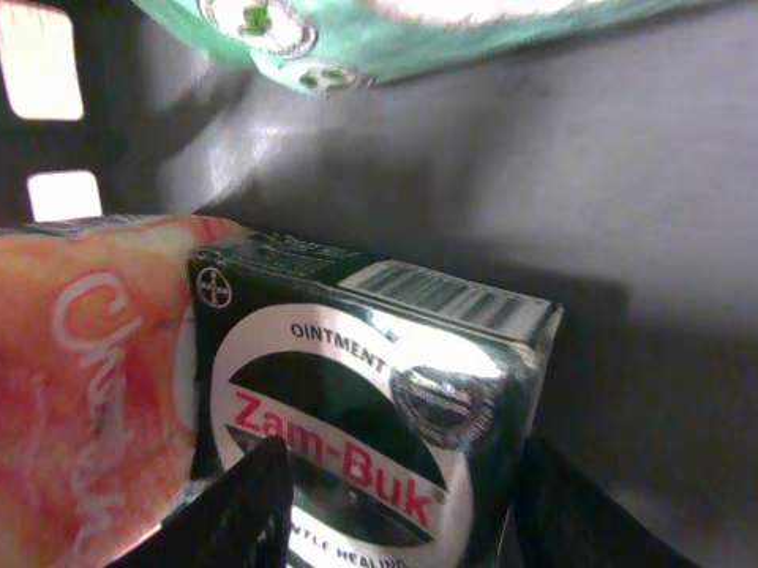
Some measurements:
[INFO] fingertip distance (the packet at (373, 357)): 2.7 cm
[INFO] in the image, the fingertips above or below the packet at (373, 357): below
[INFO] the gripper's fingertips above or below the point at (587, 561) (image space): above
